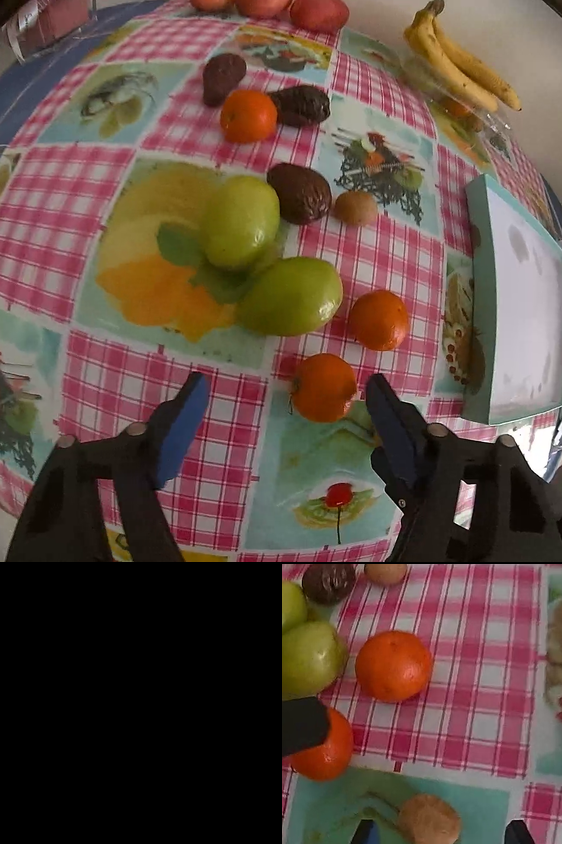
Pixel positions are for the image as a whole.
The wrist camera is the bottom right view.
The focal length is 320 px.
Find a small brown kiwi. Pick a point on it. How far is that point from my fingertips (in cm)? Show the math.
Where the fingertips would meet: pixel (442, 833), depth ~ 12.9 cm
Small brown kiwi: pixel (430, 823), depth ~ 13.2 cm
Forward = object depth - fingertip depth = 13.2 - 12.9 = 0.3 cm
Right of the fingertips ~ -0.5 cm
Down from the fingertips ~ -0.4 cm
Distance = sqrt(forward**2 + right**2 + down**2) = sqrt(0.3**2 + (-0.5)**2 + (-0.4)**2) = 0.7 cm
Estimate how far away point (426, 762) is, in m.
0.152
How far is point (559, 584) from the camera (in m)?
0.155
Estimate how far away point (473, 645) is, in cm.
15.9
